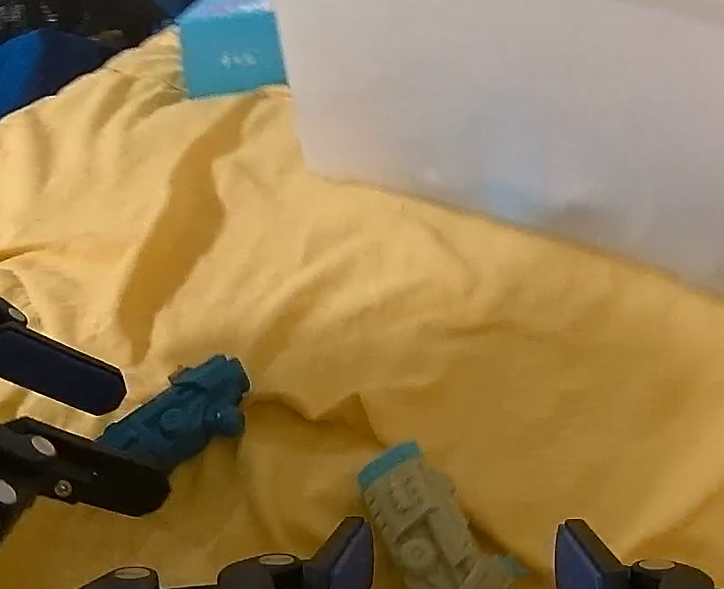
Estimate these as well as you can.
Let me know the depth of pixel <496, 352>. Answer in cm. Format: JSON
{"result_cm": 23.6}

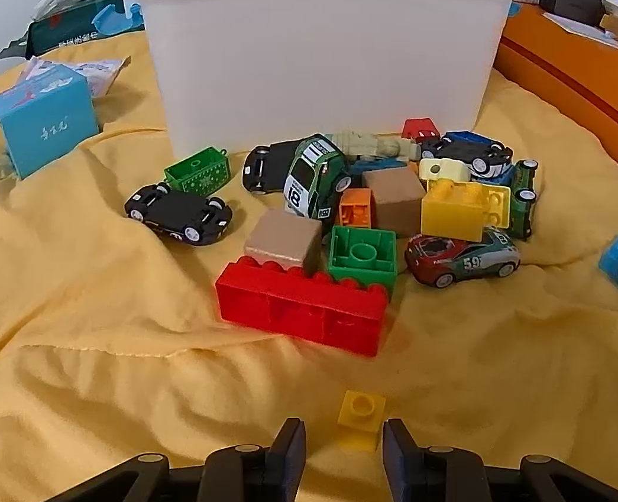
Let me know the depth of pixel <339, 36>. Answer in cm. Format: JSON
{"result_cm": 25.7}

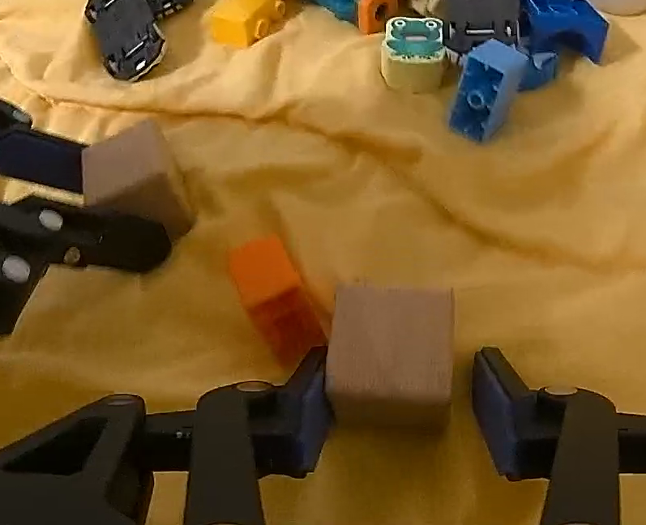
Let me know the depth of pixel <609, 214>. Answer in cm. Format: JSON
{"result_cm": 17.6}

